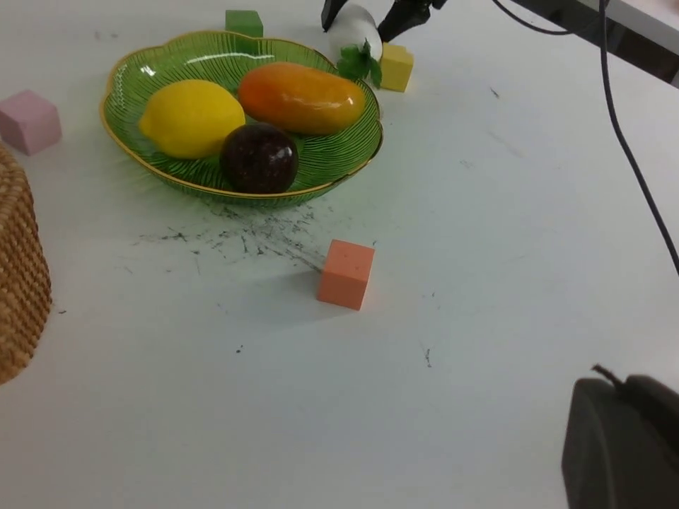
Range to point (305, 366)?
44.1 cm.
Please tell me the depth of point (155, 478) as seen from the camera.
38.0 cm.
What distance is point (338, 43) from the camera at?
67.3 cm.
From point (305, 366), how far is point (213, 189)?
15.3 cm.
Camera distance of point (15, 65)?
62.1 cm.
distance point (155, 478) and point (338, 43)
47.1 cm.
